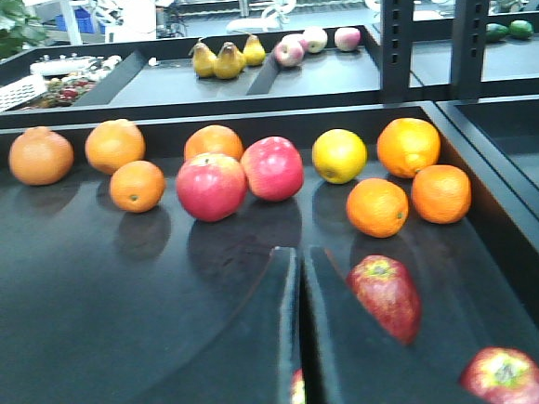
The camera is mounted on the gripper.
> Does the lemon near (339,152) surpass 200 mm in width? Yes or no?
no
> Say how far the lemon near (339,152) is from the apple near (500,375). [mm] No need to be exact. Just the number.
416
